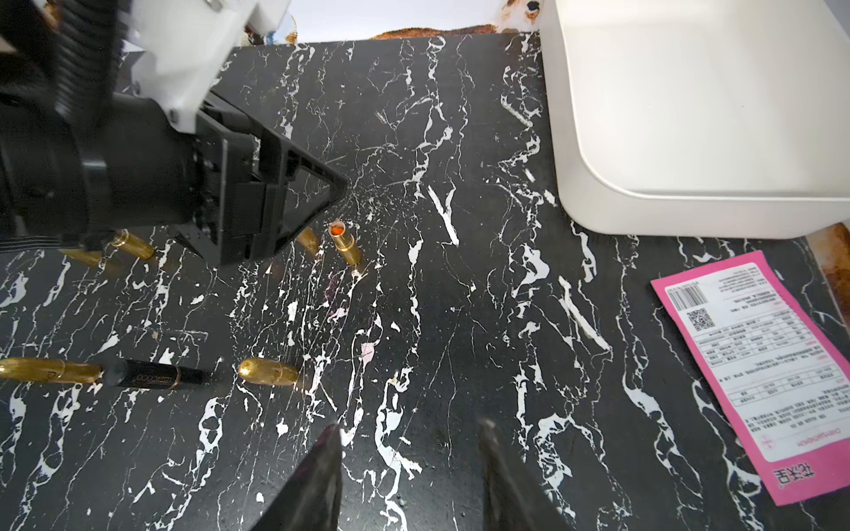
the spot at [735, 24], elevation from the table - 1.7 centimeters
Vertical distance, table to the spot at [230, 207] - 18.1 centimeters
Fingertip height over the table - 18.5 centimeters
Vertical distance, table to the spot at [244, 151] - 19.4 centimeters
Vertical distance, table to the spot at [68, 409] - 0.0 centimeters
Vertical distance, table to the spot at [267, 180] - 17.7 centimeters
